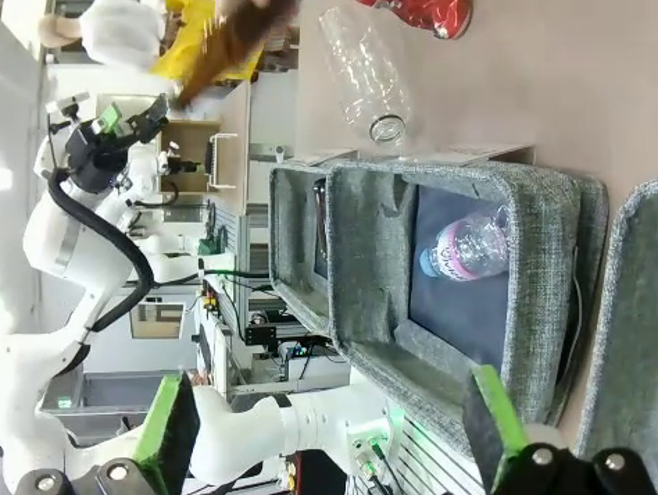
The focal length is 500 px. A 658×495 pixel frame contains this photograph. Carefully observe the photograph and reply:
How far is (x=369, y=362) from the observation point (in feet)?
1.754

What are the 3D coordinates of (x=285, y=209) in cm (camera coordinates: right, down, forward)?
(-7.6, -6.6, 86.6)

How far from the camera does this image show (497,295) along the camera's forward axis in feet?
1.432

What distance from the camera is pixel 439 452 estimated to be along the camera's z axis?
0.771 metres

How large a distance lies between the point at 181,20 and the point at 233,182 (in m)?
0.816

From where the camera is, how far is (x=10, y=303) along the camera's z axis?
3.876 m

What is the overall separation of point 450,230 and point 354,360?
0.683 feet

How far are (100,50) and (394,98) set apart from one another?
1.914 meters

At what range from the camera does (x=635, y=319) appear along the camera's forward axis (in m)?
0.254

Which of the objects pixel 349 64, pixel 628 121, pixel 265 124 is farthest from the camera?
pixel 265 124

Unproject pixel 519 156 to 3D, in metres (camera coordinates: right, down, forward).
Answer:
(0.168, -0.080, 0.414)

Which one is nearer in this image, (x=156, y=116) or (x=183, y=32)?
(x=156, y=116)

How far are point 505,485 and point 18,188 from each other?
17.045 feet

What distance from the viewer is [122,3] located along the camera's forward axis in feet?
6.603

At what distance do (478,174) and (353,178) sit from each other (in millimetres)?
230

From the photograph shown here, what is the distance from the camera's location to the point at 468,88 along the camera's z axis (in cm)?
47.8

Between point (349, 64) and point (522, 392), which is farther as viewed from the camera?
point (349, 64)

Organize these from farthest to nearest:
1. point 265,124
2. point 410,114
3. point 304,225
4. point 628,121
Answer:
1. point 265,124
2. point 304,225
3. point 410,114
4. point 628,121

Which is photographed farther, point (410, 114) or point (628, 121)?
point (410, 114)

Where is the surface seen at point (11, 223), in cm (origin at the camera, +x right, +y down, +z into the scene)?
(-295.6, -23.3, 402.6)

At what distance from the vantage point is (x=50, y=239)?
26.51 inches

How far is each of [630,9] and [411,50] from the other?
319mm

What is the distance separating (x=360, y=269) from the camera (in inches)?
23.24
